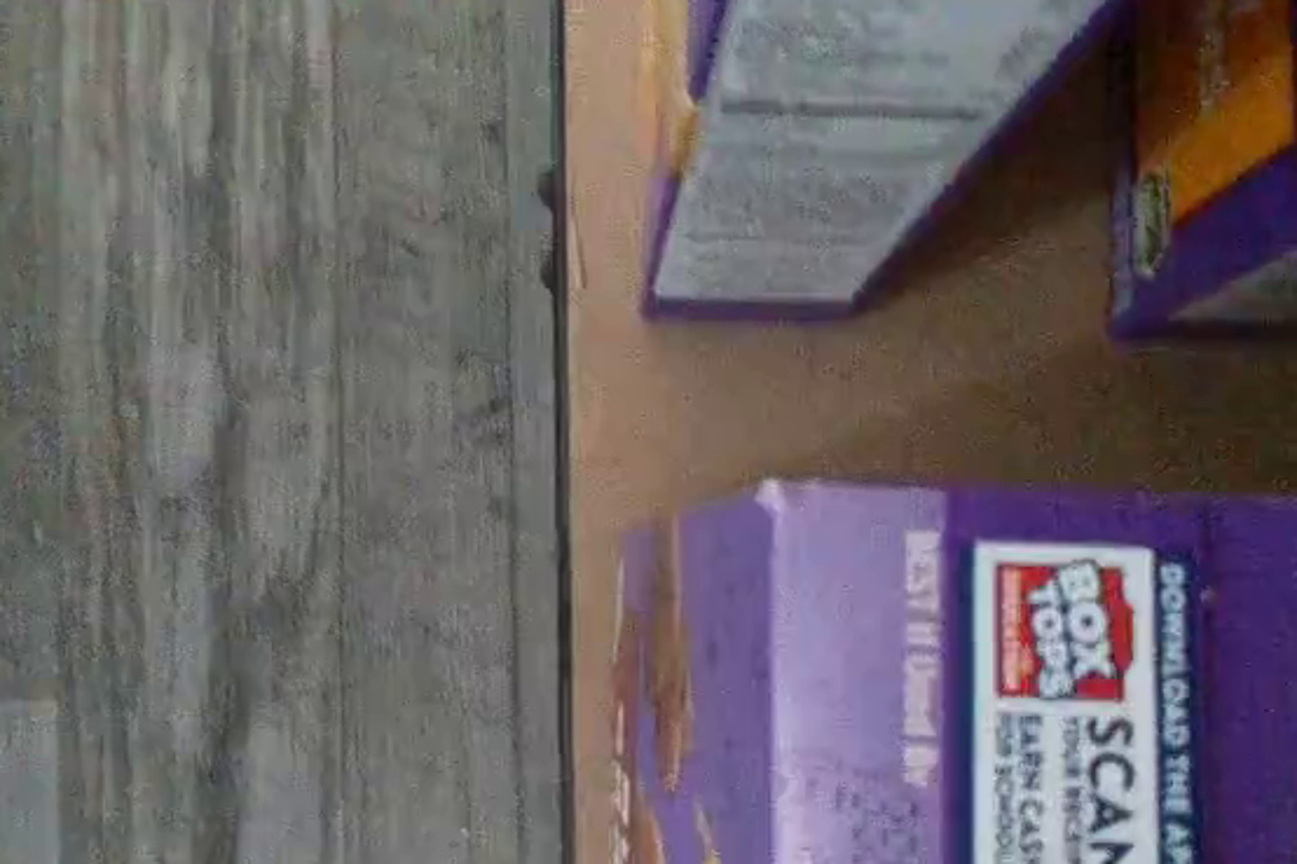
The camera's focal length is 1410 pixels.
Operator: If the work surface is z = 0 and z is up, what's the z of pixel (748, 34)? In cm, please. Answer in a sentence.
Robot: It's 15.3 cm up.
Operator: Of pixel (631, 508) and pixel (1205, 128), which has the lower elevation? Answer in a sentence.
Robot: Pixel (631, 508) is lower.
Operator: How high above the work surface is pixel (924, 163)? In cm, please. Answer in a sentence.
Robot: It's 10.8 cm up.
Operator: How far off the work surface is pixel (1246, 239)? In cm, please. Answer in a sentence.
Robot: Its height is 6.3 cm.
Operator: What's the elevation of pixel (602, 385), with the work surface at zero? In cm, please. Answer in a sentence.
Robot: Its height is 0.0 cm.
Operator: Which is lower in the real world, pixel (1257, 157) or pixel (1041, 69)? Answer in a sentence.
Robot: It's pixel (1257, 157).
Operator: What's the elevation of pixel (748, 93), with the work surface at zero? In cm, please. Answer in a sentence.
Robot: Its height is 13.5 cm.
